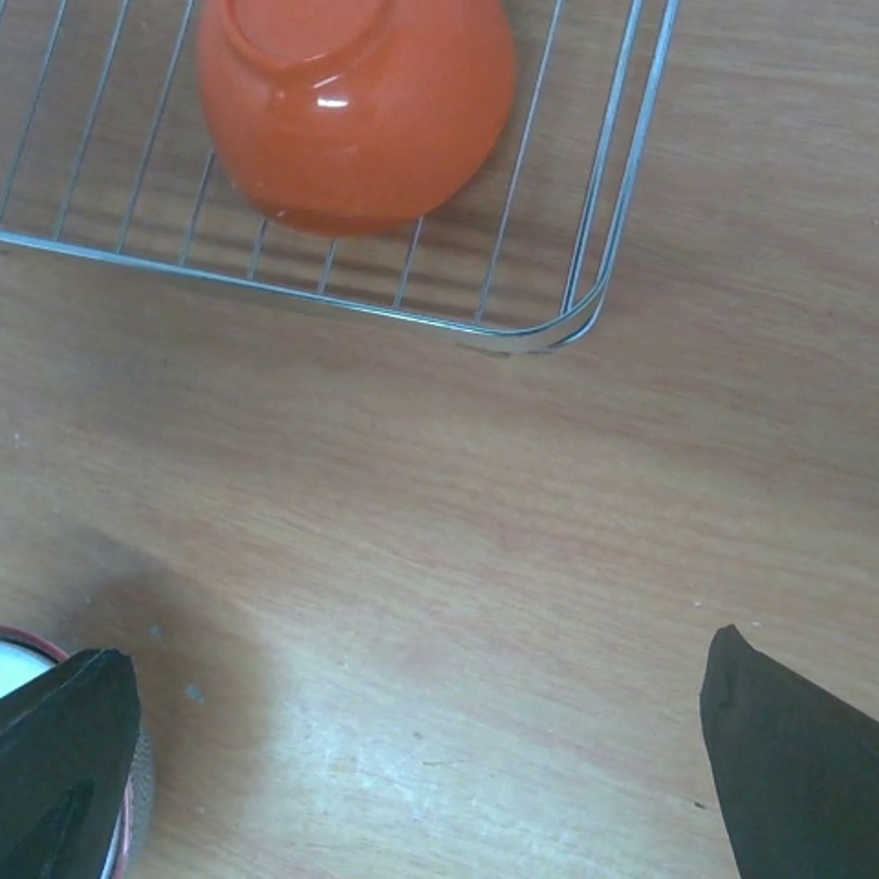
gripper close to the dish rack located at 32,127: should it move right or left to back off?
Right
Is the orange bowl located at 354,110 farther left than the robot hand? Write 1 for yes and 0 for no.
1
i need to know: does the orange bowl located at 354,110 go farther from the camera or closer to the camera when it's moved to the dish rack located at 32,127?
Farther
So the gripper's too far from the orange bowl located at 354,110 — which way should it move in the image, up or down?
Up
